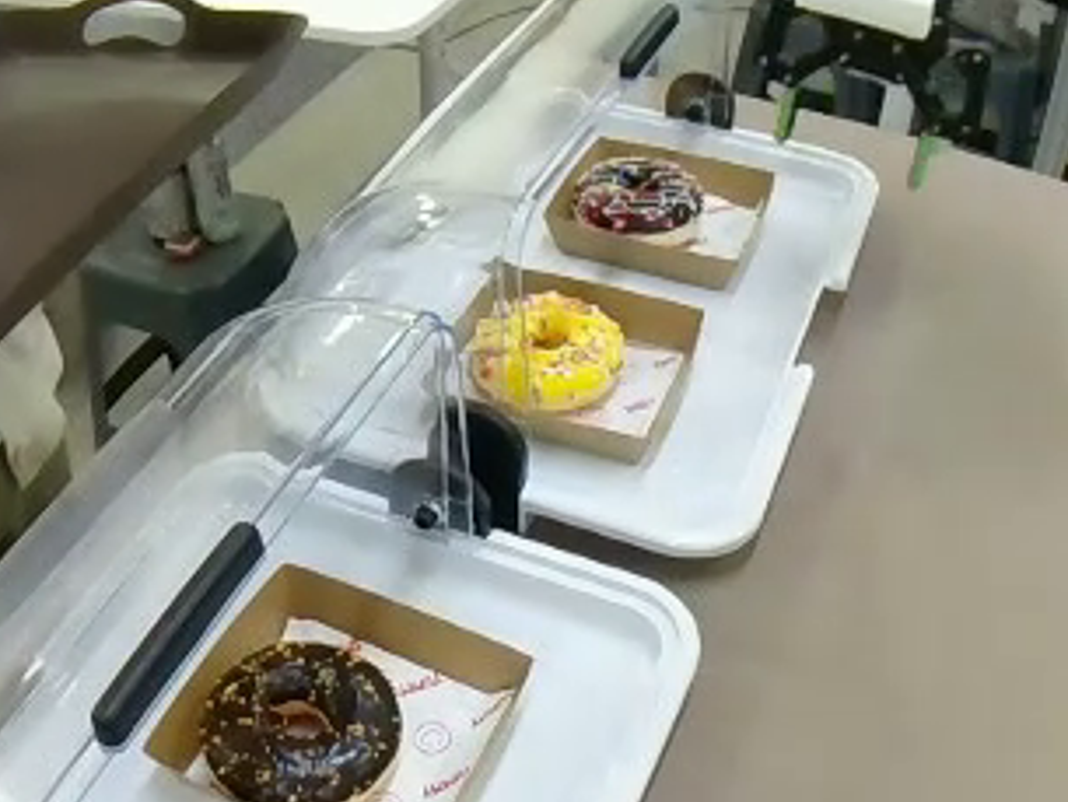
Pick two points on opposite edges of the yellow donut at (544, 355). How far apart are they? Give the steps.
Actual size ~ 8.9 cm
Edge pixels: (479, 330), (618, 377)
Size in pixels = sqrt((618 - 479)**2 + (377 - 330)**2) = 147 px
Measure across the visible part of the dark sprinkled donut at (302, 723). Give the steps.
Actual size ~ 9.1 cm
Edge pixels: (204, 731), (400, 731)
Size in pixels = 400 - 204 = 196 px
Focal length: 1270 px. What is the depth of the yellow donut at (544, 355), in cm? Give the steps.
Distance from the camera = focal length * actual size / size in pixels = 1270 * 8.9 / 147 = 76.9 cm
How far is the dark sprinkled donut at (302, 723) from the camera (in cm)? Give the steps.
Distance from the camera = focal length * actual size / size in pixels = 1270 * 9.1 / 196 = 59.0 cm
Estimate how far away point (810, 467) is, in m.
0.742
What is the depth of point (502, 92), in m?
0.684
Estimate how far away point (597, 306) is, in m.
0.804
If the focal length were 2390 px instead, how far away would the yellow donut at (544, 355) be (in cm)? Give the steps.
Distance from the camera = focal length * actual size / size in pixels = 2390 * 8.9 / 147 = 144.7 cm
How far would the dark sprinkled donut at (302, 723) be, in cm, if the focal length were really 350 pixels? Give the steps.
Distance from the camera = focal length * actual size / size in pixels = 350 * 9.1 / 196 = 16.2 cm
